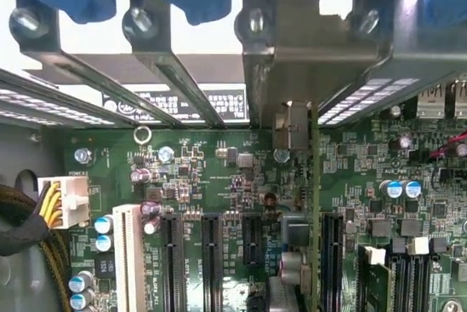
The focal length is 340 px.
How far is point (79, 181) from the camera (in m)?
0.160
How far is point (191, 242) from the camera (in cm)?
17.3
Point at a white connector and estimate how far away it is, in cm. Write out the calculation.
Pixel: (72, 186)
Endpoints: (62, 177), (65, 229)
Size in pixels = √((65 - 62)² + (229 - 177)²) = 52 px
Physical size ≈ 2.3 cm
Distance from the camera = focal length × physical size / size in pixels = 340 × 2.3 / 52 = 15.0 cm
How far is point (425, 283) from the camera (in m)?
0.174
